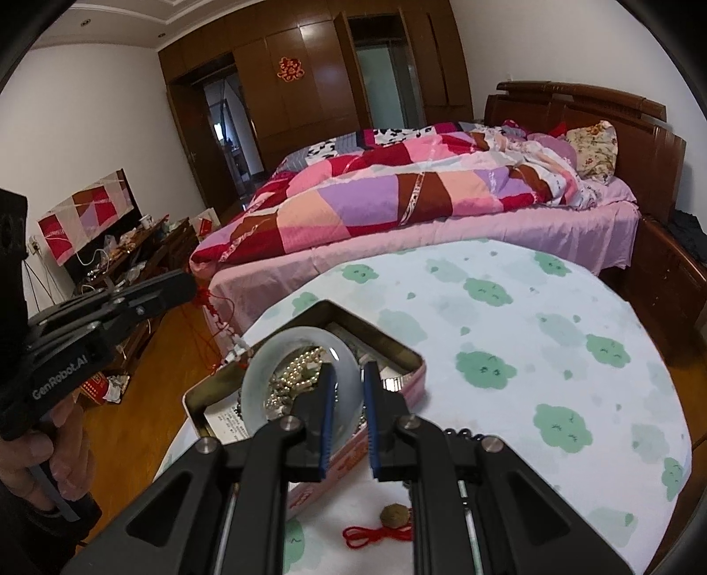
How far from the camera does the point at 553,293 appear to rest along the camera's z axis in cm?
28.2

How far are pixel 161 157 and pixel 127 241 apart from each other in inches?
57.15

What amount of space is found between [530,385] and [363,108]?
3.060 m

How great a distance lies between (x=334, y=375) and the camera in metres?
0.111

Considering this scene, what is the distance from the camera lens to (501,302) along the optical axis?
302 millimetres

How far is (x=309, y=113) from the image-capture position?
2504 mm

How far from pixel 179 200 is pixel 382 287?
9.875 ft

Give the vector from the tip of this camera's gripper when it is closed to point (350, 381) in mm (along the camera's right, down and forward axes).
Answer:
(1, -2, -15)

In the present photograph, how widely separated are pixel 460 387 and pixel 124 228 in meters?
2.320

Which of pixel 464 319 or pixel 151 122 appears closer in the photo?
pixel 464 319

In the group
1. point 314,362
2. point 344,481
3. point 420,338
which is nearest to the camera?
point 344,481

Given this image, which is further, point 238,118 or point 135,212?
point 238,118

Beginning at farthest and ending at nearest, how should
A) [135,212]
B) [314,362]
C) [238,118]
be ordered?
[238,118] → [135,212] → [314,362]

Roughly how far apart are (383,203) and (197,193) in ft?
9.795

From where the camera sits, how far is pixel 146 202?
1.905 meters

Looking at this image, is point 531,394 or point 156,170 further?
point 156,170

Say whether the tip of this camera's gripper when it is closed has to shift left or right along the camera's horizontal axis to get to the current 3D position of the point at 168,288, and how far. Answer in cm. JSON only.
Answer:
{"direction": "left", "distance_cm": 10.0}

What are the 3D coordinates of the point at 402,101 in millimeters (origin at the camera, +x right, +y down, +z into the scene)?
(791, -2766, 2942)

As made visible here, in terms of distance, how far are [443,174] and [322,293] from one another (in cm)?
72.9

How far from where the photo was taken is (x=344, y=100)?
2.431m

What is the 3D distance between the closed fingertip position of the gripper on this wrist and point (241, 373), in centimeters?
18.8

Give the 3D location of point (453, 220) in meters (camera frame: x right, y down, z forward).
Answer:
(0.348, -0.260, 0.795)

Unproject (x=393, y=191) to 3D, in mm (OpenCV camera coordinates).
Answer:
(153, -349, 800)

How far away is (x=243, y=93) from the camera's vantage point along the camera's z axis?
2252 mm

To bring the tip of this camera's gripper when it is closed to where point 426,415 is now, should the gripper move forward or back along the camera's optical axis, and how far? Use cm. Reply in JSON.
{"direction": "forward", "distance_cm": 9.9}

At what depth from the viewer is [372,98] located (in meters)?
2.953

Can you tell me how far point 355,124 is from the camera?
2.627 m
